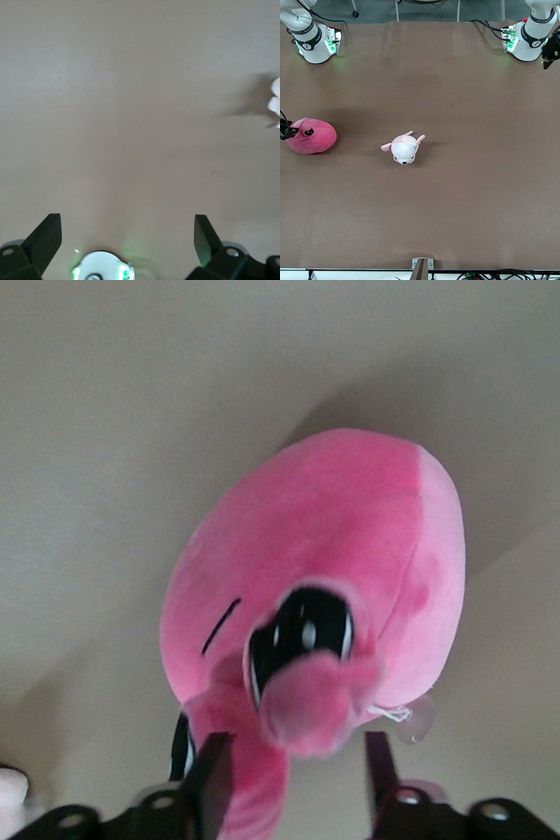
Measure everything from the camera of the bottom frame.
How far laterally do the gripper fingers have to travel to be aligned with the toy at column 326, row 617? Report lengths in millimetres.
10 mm right
